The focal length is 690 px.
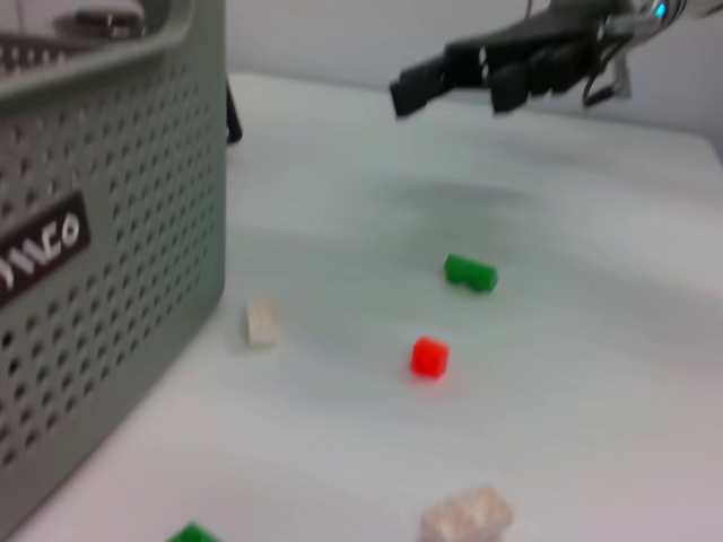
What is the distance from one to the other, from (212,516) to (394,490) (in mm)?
72

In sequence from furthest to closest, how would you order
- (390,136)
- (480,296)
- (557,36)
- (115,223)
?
1. (390,136)
2. (480,296)
3. (557,36)
4. (115,223)

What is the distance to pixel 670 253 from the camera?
0.50m

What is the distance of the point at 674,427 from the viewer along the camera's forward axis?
326mm

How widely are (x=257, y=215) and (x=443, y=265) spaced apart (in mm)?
149

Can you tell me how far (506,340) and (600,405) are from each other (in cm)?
6.4

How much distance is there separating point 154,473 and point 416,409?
0.394 feet

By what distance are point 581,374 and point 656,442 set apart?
0.175 ft

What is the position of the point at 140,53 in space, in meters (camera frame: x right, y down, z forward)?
(-0.074, -0.077, 0.240)

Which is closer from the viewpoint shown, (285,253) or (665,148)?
(285,253)

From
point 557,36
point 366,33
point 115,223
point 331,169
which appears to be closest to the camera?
point 115,223

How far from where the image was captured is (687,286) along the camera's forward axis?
455 millimetres

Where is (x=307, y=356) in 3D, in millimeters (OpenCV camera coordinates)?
(-24, 42, 359)

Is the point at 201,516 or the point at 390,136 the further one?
the point at 390,136

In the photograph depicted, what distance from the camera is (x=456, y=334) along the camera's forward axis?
38.5 cm

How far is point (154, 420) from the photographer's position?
0.31 m

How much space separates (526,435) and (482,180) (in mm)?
338

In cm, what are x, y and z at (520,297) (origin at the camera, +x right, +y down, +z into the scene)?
(10.3, 1.3, 42.7)

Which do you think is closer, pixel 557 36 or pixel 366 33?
pixel 557 36

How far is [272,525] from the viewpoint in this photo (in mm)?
260

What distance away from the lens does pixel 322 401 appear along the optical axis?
12.85 inches

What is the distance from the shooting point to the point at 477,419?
0.32 meters

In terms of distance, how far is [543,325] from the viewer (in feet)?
1.31
